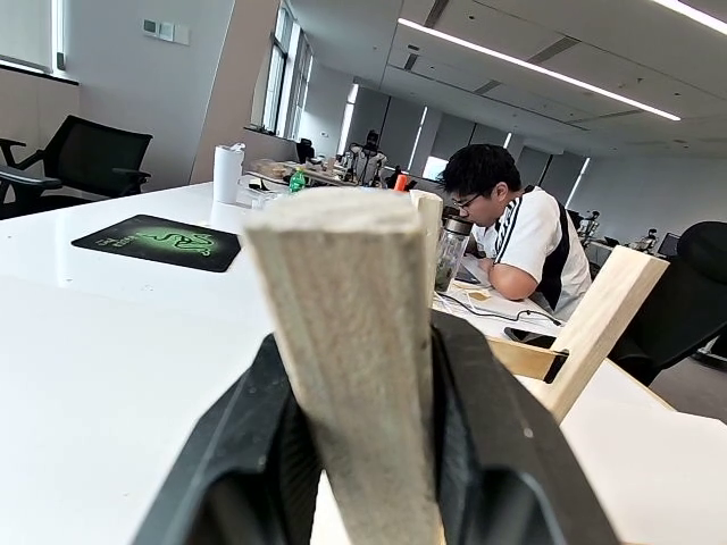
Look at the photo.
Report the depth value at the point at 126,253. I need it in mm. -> 528mm
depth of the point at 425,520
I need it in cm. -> 7.7cm
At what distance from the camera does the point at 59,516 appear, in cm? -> 19.5cm
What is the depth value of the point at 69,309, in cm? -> 37.0cm
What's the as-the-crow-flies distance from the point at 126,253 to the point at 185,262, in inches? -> 3.2in
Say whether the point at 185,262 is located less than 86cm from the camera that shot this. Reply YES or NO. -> YES
